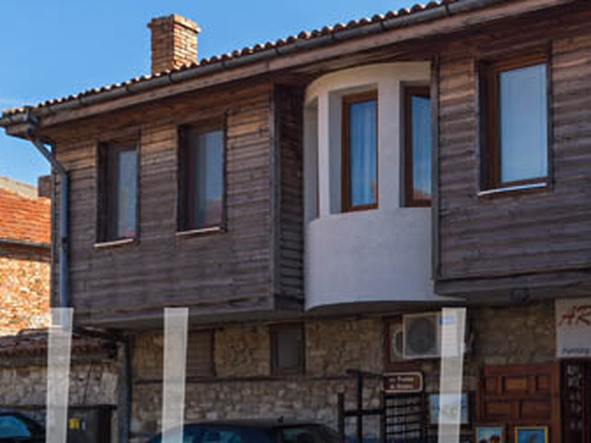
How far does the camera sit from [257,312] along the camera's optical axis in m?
15.5

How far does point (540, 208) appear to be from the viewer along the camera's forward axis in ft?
41.0

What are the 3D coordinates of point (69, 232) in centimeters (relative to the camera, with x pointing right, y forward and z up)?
(-355, 1862, -20)

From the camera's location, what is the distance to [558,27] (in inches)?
497

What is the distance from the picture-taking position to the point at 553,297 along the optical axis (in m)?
13.1

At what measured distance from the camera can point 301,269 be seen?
1554 cm

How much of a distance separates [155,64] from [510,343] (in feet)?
29.5

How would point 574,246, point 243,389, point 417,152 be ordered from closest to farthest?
point 574,246 < point 417,152 < point 243,389

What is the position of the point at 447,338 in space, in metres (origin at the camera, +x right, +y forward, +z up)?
(1.95, 14.21, -1.50)

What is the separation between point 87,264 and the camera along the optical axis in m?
18.2

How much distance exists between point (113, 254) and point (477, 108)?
6911mm

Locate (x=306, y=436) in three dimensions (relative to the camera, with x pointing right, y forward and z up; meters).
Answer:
(0.15, 14.46, -2.78)

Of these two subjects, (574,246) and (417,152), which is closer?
(574,246)

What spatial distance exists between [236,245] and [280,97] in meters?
2.14

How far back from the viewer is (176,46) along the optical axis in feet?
64.5

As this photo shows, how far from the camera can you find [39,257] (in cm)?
3056

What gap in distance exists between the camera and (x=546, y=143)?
41.9 feet

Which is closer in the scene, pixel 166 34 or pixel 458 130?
pixel 458 130

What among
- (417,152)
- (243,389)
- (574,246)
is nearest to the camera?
(574,246)

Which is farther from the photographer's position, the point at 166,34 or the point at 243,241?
the point at 166,34

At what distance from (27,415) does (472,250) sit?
844cm

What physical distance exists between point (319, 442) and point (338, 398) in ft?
2.08

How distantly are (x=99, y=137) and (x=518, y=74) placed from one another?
25.0 ft
